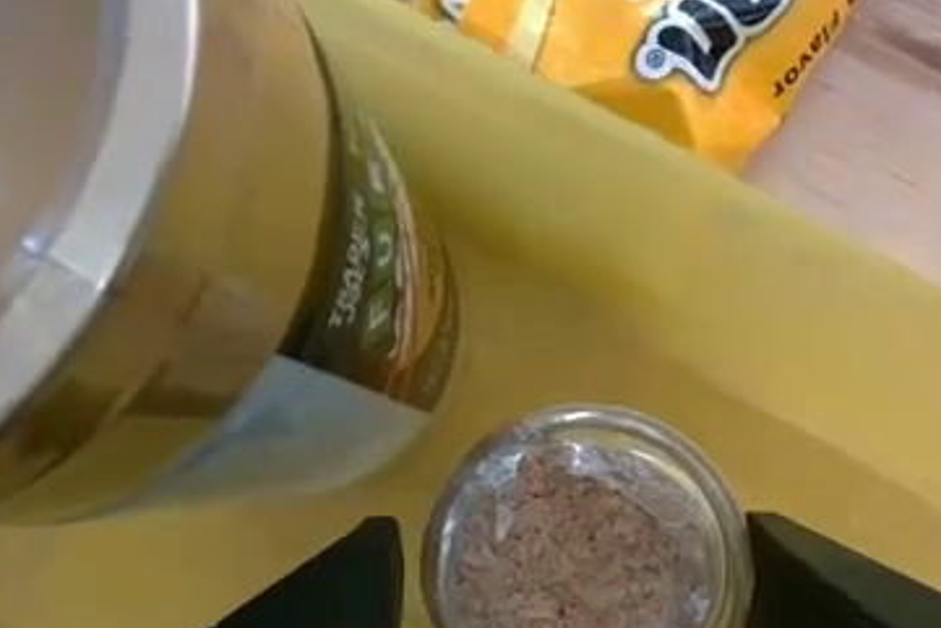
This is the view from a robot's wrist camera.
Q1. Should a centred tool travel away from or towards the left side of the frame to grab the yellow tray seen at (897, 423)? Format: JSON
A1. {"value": "away from"}

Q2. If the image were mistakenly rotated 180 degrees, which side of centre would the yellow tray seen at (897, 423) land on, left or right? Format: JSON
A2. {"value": "left"}

